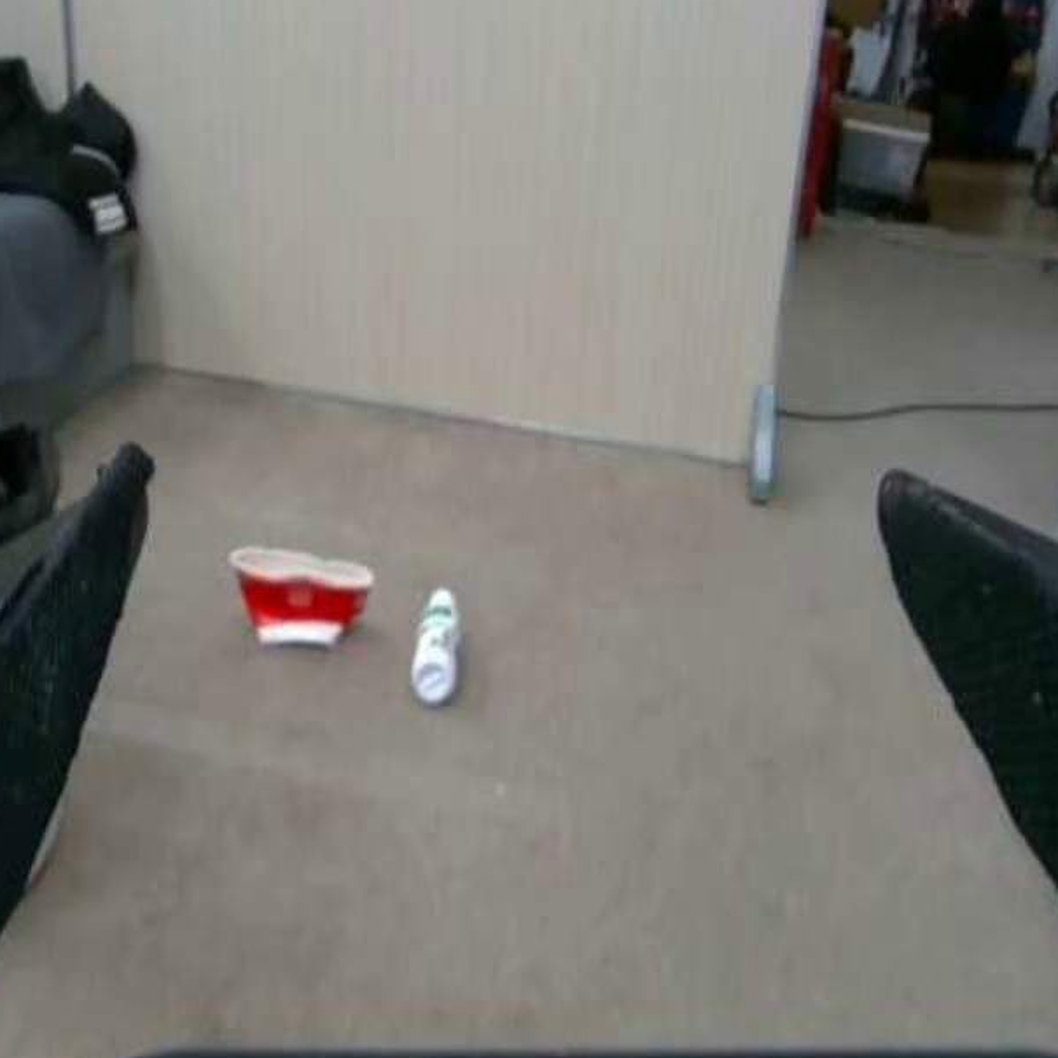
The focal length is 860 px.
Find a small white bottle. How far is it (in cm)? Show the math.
Location: (436, 647)
Edges: (431, 707), (442, 589)
Apparent span = sqrt((442 - 431)^2 + (707 - 589)^2) = 119 px
True span ≈ 13.3 cm
Depth = focal length * true span / apparent span = 860 * 13.3 / 119 = 96.1 cm
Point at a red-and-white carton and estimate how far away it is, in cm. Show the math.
Location: (303, 597)
Edges: (242, 594), (368, 599)
Apparent span = sqrt((368 - 242)^2 + (599 - 594)^2) = 126 px
True span ≈ 14.2 cm
Depth = focal length * true span / apparent span = 860 * 14.2 / 126 = 96.9 cm
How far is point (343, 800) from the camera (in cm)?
79.3
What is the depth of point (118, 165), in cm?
158.1
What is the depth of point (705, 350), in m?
1.459
